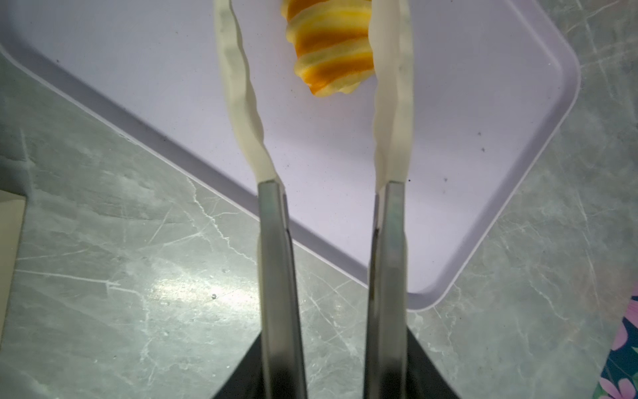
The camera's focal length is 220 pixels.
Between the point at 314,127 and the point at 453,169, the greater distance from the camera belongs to the point at 453,169.
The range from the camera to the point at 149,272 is 17.9 centimetres.
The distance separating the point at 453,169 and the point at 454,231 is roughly 5.8 centimetres.
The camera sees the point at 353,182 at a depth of 19.5 centimetres.
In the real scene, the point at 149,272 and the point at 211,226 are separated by 6.0 centimetres, point to point.
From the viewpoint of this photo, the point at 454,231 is 22.2 centimetres away.
